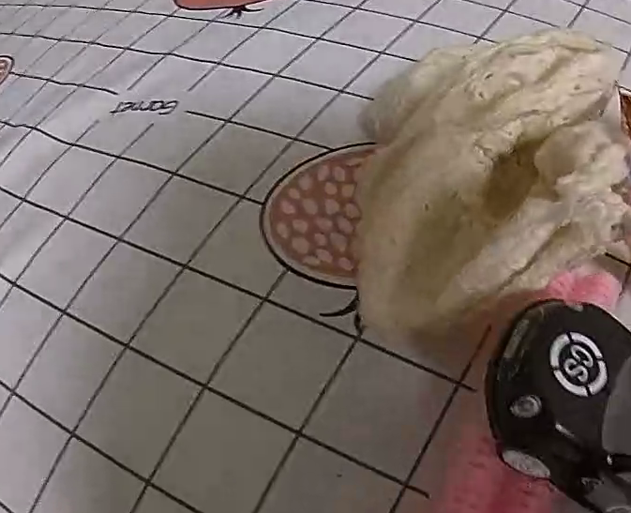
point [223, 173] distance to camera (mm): 193
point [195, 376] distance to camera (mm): 150
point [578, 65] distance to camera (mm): 136
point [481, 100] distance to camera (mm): 134
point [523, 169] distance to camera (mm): 131
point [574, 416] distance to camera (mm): 88
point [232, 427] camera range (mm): 141
